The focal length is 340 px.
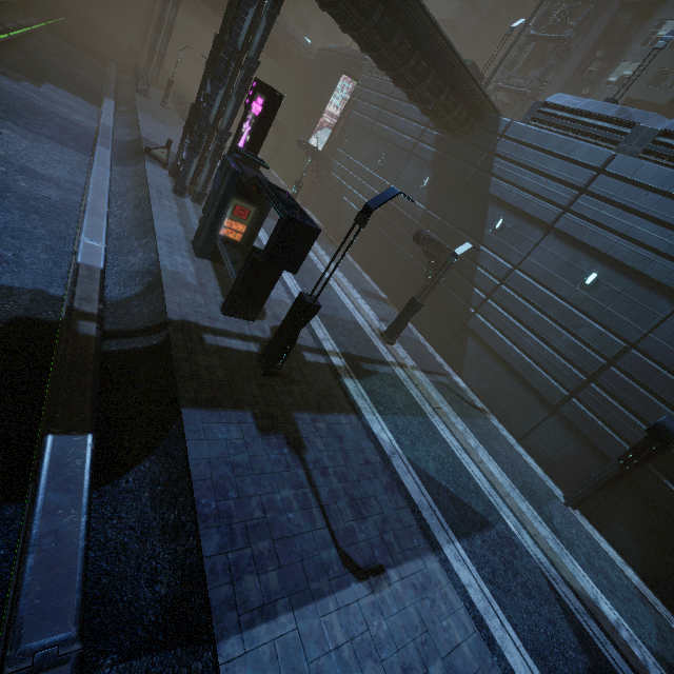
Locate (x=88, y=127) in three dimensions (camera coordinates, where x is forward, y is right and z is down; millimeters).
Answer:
(19969, -14696, -12387)

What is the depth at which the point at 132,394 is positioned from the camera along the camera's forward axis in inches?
292

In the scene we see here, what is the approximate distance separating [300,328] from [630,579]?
14.1 metres

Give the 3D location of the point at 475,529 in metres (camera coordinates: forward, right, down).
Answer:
(8.99, 3.70, 5.13)

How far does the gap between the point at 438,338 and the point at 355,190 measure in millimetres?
15465

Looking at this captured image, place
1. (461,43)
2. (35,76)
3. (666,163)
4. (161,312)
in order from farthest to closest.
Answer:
(461,43) → (35,76) → (666,163) → (161,312)

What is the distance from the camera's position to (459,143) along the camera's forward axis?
2067 cm

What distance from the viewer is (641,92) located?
85.8 ft

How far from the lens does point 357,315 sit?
17.0 meters

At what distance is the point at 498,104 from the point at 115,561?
4202cm

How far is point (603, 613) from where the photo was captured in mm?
9266

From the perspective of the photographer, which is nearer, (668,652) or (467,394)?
(668,652)

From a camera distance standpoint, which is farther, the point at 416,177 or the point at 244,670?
the point at 416,177

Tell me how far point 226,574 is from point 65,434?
11.6 ft

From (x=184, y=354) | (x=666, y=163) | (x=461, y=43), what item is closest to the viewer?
(x=184, y=354)

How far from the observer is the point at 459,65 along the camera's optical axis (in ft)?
55.9

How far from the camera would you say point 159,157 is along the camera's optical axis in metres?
18.5

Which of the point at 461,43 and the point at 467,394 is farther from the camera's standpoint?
the point at 461,43

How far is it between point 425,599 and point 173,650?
449cm

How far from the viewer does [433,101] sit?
1816 cm

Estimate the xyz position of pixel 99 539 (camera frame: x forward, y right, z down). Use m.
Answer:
(5.33, -3.76, 3.21)

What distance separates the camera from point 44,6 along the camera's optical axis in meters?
45.0

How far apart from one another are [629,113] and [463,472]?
17.5 meters
